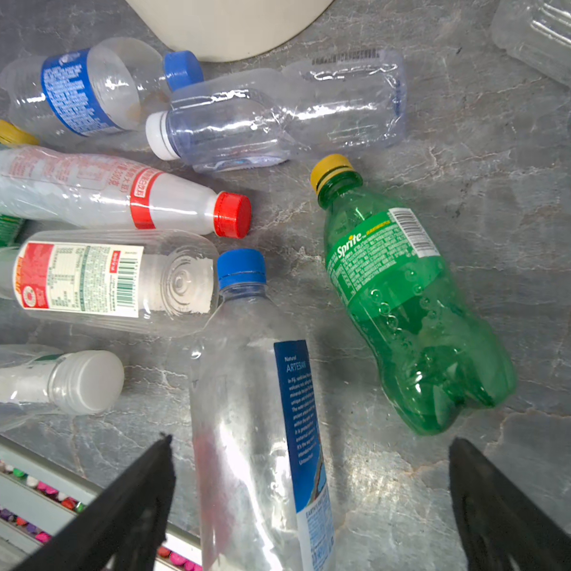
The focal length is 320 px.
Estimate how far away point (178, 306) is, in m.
0.197
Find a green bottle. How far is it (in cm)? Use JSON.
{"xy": [446, 369], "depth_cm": 14.0}
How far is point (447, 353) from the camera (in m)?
0.142
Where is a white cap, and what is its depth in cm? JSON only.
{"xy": [158, 135], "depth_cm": 23.2}
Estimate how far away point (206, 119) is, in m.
0.213
